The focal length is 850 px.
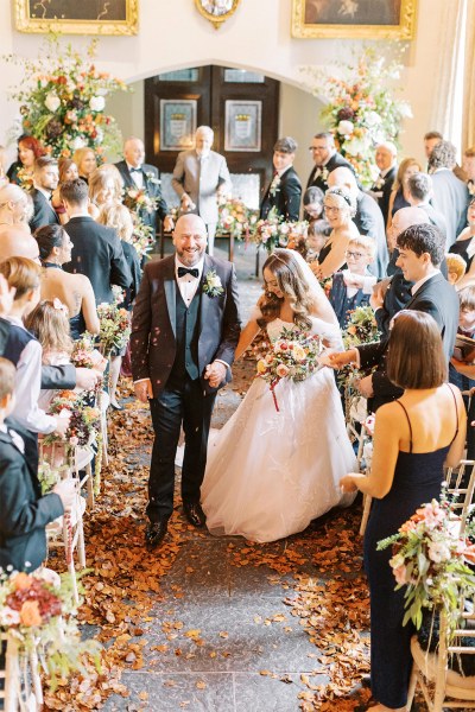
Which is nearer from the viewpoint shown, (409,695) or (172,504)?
(409,695)

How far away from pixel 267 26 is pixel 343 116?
1580mm

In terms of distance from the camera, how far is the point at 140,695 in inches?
139

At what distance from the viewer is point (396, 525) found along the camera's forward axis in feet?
10.4

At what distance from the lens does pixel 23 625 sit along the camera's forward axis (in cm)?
249

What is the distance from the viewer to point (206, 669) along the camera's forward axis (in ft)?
12.3

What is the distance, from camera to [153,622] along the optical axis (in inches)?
161

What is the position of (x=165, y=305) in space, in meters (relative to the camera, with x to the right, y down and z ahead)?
(-0.39, -0.27, 4.59)

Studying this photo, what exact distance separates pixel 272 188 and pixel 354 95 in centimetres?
158

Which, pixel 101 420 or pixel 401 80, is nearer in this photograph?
pixel 101 420

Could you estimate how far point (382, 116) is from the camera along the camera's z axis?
32.0 ft

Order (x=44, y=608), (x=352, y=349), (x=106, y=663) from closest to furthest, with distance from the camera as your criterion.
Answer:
1. (x=44, y=608)
2. (x=106, y=663)
3. (x=352, y=349)

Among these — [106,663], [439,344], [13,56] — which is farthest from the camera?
[13,56]

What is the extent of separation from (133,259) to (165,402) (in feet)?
7.20

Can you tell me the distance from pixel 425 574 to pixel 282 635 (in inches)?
53.6

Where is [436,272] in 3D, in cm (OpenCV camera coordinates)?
(95, -40, 407)

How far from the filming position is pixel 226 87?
43.4ft

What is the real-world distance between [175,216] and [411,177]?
406 cm

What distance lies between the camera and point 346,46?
400 inches

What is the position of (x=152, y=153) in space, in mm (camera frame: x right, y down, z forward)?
(-1353, -3227, 13547)

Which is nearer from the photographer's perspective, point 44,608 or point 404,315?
point 44,608

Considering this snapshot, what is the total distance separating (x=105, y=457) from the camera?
5.89 meters

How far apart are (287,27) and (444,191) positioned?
138 inches
